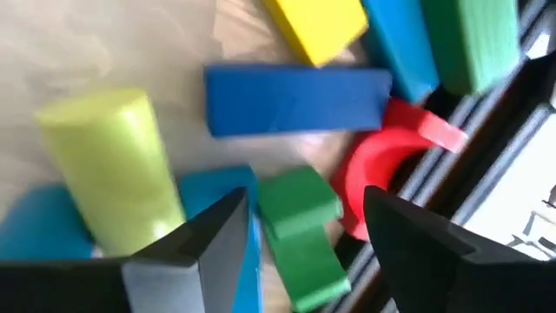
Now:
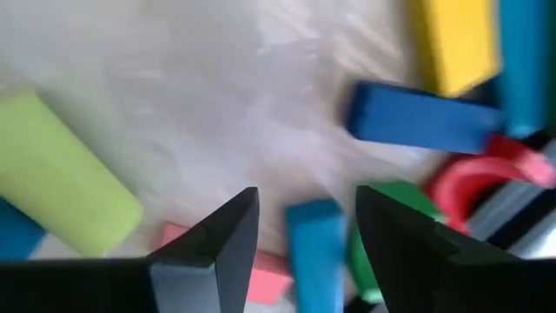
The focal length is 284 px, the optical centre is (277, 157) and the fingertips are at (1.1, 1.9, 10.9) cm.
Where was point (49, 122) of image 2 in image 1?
out of view
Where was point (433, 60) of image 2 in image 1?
[289, 24]
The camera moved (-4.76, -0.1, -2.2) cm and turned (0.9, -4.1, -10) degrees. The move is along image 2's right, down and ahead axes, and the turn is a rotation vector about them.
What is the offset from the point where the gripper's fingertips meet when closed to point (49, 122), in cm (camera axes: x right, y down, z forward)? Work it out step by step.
In image 1: out of view, so can't triangulate
Depth by eye: about 9.8 cm
Right of the camera: about -8.0 cm
Down from the camera: about -1.2 cm
Offset = (right, down, depth) - fingertips = (-8.0, -1.2, 9.8) - (1.1, 1.9, 10.9) = (-9.1, -3.1, -1.1) cm
Would closing now pinch that exact spot? no
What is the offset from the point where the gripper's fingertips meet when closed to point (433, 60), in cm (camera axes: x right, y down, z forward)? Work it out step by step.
In image 1: (289, 24)
Lens distortion: small
Without the rotation = (289, 24) rotated by (-0.9, 4.1, 10) degrees = (332, 34)
Shift in x = 332 - 433 = -101 px
Pixels from centre = 332 - 277 = 55 px
Depth = (focal length * move right - pixels from centre * move ahead) / shift = (284 * (-4.76) - 55 * (-2.2)) / (-101) = (-1351.84 - (-121)) / (-101) = -1230.84 / (-101) = 12.2 cm
Right of the camera = (x - centre x) * depth / focal length = (433 - 277) * 12.2 / 284 = 6.7 cm
Down from the camera = (y - centre y) * depth / focal length = (60 - 157) * 12.2 / 284 = -4.2 cm
Offset = (right, down, depth) - fingertips = (6.7, -4.2, 12.2) - (1.1, 1.9, 10.9) = (5.6, -6.1, 1.3) cm
Would closing now pinch that exact spot? no
